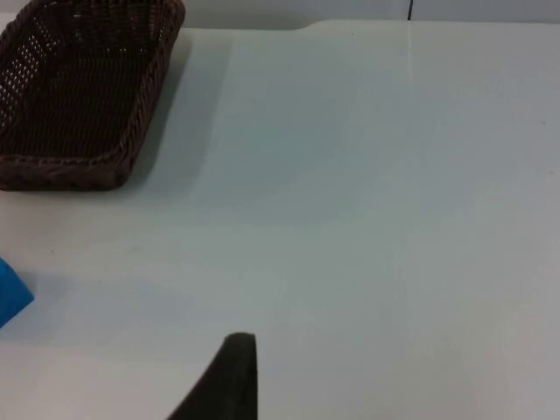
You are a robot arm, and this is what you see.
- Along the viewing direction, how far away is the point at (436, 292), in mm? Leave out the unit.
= 439
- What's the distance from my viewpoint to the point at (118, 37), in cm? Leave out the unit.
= 65.1
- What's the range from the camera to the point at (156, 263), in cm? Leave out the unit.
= 47.0
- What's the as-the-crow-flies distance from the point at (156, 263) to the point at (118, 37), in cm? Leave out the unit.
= 33.0
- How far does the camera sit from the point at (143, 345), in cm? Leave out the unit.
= 42.0
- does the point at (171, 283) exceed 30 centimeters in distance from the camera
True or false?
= true
